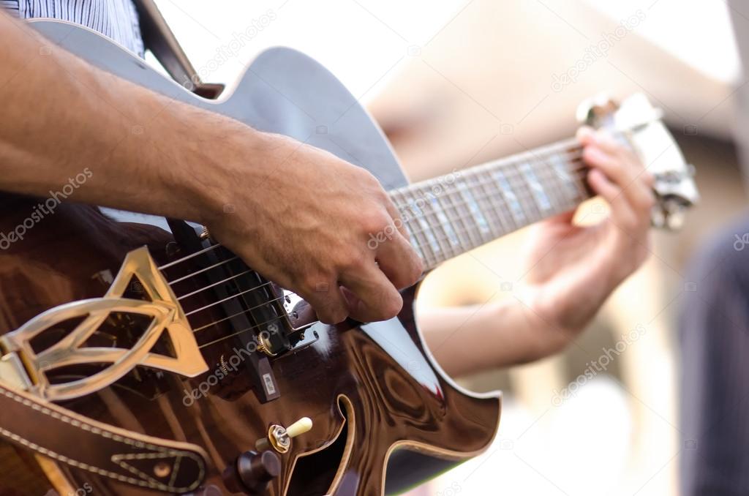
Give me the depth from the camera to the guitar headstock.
89.0 centimeters
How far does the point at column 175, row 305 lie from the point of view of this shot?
56.3 centimeters
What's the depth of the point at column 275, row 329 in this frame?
59.0 centimeters
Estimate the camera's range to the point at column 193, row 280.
57.8 centimeters
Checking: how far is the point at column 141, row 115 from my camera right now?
54.6 centimeters
